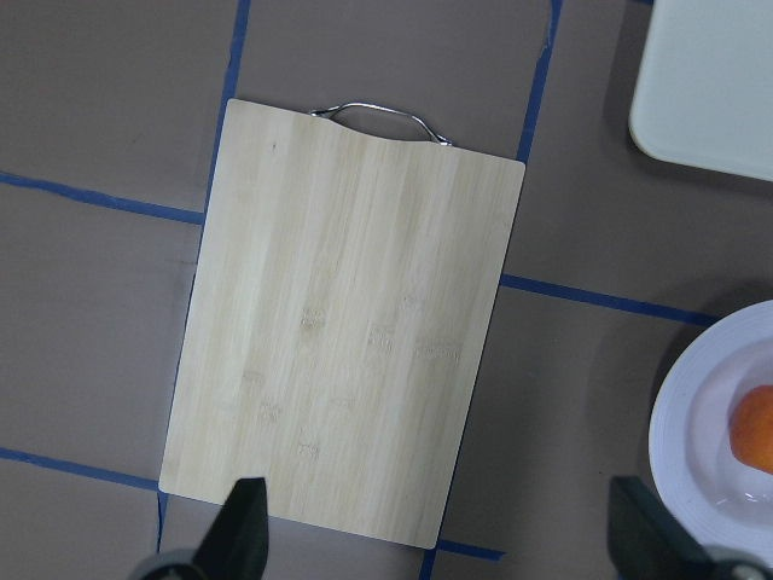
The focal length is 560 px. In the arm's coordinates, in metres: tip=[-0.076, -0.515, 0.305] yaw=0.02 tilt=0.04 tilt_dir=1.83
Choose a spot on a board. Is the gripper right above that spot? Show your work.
Board: at (353, 256)
Going straight down, the gripper lands at: (411, 336)
Offset right in the image ≈ -0.047 m
Offset up in the image ≈ 0.066 m
Image right, in the arm's axes = (cos(yaw), sin(yaw)) = (cos(0.02), sin(0.02)) = (1.000, 0.020)
Image up, in the arm's axes = (-sin(yaw), cos(yaw)) = (-0.020, 1.000)
Move = offset right · image right + offset up · image up = -0.047 · (1.000, 0.020) + 0.066 · (-0.020, 1.000) = (-0.048, 0.065) m
Target = tip + move = (-0.076, -0.515) + (-0.048, 0.065) = (-0.124, -0.450) m
Length of the move = √((-0.048)² + 0.065²) = 0.081 m
Lined up (within 0.02 m)? 0.081 ≥ 0.02, so no
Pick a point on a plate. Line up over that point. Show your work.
Plate: at (720, 498)
Going straight down, the gripper lands at: (411, 336)
Offset right in the image ≈ 0.251 m
Offset up in the image ≈ -0.138 m
Image right, in the arm's axes = (cos(yaw), sin(yaw)) = (cos(0.02), sin(0.02)) = (1.000, 0.020)
Image up, in the arm's axes = (-sin(yaw), cos(yaw)) = (-0.020, 1.000)
Move = offset right · image right + offset up · image up = 0.251 · (1.000, 0.020) + (-0.138) · (-0.020, 1.000) = (0.254, -0.133) m
Target = tip + move = (-0.076, -0.515) + (0.254, -0.133) = (0.178, -0.648) m
Length of the move = √(0.254² + (-0.133)²) = 0.287 m
Lined up before moving (within 0.02 m)? 0.287 ≥ 0.02, so no
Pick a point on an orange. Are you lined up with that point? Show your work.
Orange: at (753, 416)
Going straight down, the gripper lands at: (411, 336)
Offset right in the image ≈ 0.269 m
Offset up in the image ≈ -0.065 m
Image right, in the arm's axes = (cos(yaw), sin(yaw)) = (cos(0.02), sin(0.02)) = (1.000, 0.020)
Image up, in the arm's axes = (-sin(yaw), cos(yaw)) = (-0.020, 1.000)
Move = offset right · image right + offset up · image up = 0.269 · (1.000, 0.020) + (-0.065) · (-0.020, 1.000) = (0.270, -0.060) m
Target = tip + move = (-0.076, -0.515) + (0.270, -0.060) = (0.194, -0.575) m
Length of the move = √(0.270² + (-0.060)²) = 0.277 m
Lined up (within 0.02 m)? 0.277 ≥ 0.02, so no
